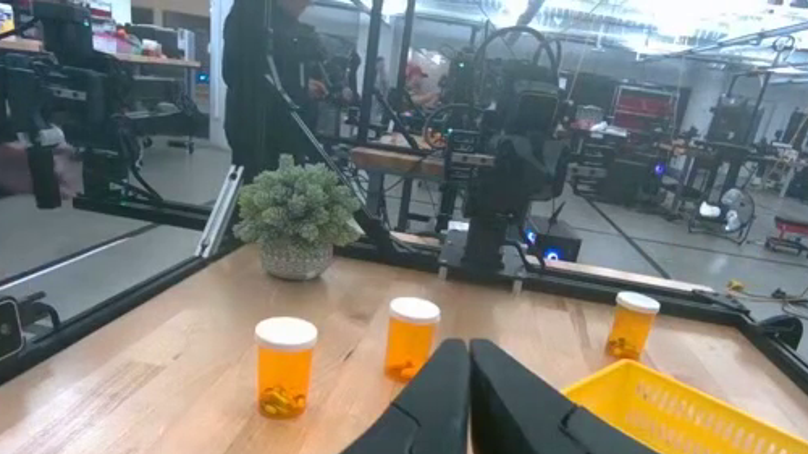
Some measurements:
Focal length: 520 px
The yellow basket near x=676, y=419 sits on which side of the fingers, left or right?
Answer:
right
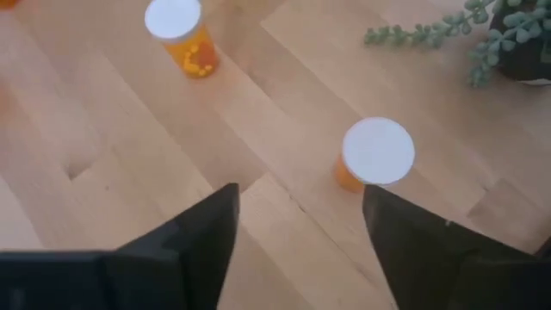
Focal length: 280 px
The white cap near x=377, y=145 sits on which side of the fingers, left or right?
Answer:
right
